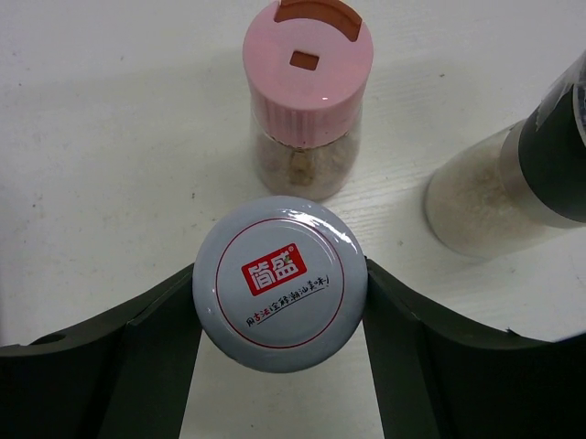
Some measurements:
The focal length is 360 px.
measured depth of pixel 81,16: 25.2 cm
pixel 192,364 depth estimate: 12.5 cm
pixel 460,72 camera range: 24.1 cm
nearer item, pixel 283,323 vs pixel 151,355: pixel 151,355
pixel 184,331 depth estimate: 11.7 cm
